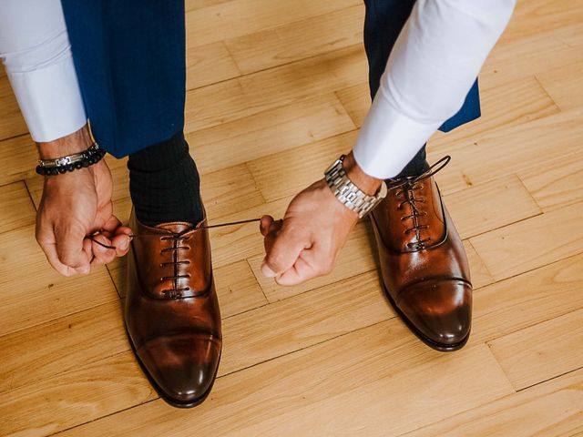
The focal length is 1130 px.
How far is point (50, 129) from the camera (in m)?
1.16
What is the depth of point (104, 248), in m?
1.21
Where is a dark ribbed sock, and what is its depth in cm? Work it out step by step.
Pixel: (165, 183)
Opposite edges: (159, 143), (170, 220)
Size in the image = sqrt((170 - 159)^2 + (220 - 143)^2) = 78 px
Actual size: about 8.8 cm
Depth = focal length * actual size / size in the image = 1130 * 8.8 / 78 = 127.5 cm
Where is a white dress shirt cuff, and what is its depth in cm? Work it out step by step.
Pixel: (389, 139)
Opposite edges: (363, 171), (408, 116)
Size in the image = sqrt((408 - 363)^2 + (171 - 116)^2) = 71 px
Actual size: about 6.8 cm
Depth = focal length * actual size / size in the image = 1130 * 6.8 / 71 = 108.2 cm
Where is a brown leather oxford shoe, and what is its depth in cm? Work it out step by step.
Pixel: (424, 260)
Opposite edges: (404, 178), (445, 350)
Size in the image = sqrt((445 - 404)^2 + (350 - 178)^2) = 177 px
Actual size: about 20.7 cm
Depth = focal length * actual size / size in the image = 1130 * 20.7 / 177 = 132.2 cm
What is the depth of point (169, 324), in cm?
128.4
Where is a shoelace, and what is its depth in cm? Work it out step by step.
Pixel: (174, 249)
Opposite edges: (101, 246), (260, 218)
Size in the image = sqrt((260 - 101)^2 + (246 - 218)^2) = 161 px
Actual size: about 18.3 cm
Depth = focal length * actual size / size in the image = 1130 * 18.3 / 161 = 128.4 cm
